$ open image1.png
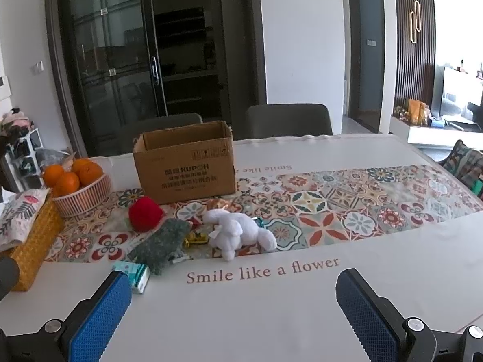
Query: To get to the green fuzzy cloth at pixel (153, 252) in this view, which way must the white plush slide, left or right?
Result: left
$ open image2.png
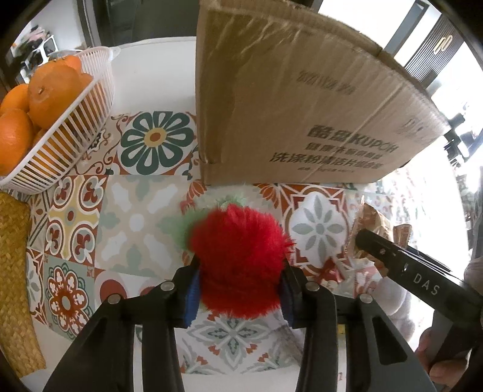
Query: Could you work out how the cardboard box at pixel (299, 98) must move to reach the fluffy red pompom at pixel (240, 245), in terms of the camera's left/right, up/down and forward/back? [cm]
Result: left 3, then down 7, then forward 1
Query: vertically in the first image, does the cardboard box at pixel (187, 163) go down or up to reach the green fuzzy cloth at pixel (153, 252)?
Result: down
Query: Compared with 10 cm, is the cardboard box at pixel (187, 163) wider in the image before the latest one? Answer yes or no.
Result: Yes.
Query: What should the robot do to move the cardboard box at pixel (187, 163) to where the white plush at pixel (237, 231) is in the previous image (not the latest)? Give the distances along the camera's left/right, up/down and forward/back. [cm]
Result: right 11, then down 14, then back 13
